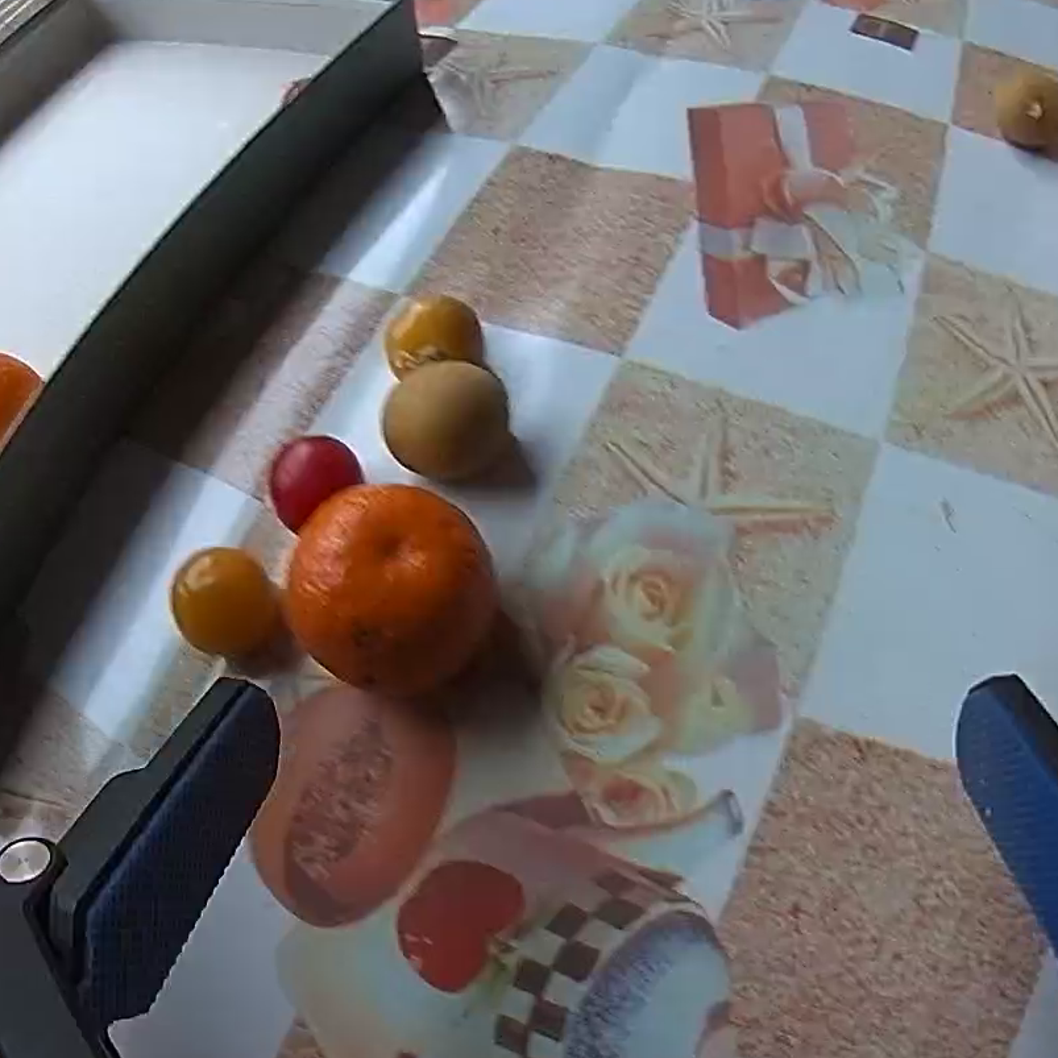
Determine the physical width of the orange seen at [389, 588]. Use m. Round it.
0.04m
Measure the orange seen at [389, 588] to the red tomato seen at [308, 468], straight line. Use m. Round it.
0.04m
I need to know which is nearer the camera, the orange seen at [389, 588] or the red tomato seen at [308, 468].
The orange
